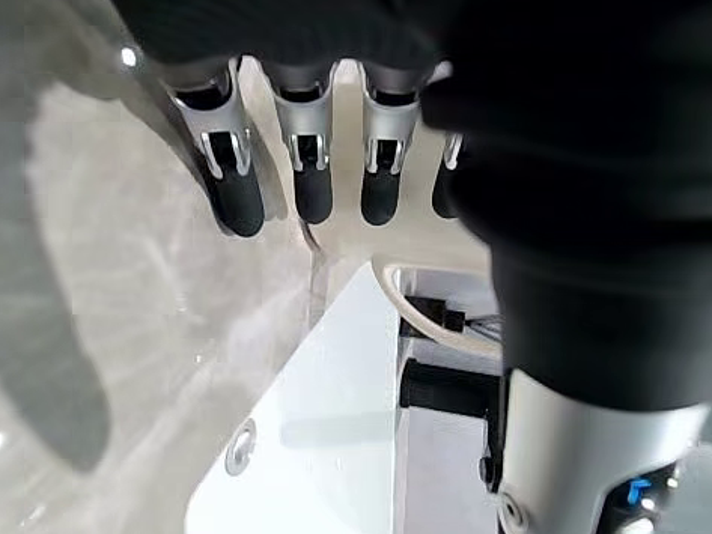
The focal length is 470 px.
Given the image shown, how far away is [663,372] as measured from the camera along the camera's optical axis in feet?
0.22

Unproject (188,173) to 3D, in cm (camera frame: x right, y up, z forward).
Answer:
(-5.2, 2.9, 15.3)

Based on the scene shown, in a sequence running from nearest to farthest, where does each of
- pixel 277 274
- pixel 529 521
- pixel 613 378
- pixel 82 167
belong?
pixel 613 378
pixel 529 521
pixel 82 167
pixel 277 274

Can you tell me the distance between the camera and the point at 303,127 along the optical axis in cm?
14.0

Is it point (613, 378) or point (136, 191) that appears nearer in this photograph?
point (613, 378)

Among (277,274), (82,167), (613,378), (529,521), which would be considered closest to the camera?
(613,378)

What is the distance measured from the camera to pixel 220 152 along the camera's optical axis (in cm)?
14.0

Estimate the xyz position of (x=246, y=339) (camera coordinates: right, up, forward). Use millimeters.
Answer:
(-46, -30, 194)

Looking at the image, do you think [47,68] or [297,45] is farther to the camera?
[47,68]

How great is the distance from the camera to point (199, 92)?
0.378 feet

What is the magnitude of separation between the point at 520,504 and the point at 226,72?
0.372ft

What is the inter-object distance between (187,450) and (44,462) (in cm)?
5.7

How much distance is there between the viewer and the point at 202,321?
16.6cm

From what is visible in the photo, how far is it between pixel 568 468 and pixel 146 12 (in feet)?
0.33

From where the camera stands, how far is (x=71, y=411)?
0.12 m

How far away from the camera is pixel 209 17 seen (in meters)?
0.07

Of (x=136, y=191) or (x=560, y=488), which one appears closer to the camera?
(x=560, y=488)

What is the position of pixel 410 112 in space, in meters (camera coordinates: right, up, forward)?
(0.015, 0.042, 0.134)

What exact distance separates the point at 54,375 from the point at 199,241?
63mm

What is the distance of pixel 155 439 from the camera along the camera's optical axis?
14.5cm

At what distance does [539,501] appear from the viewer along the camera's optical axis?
8.5cm
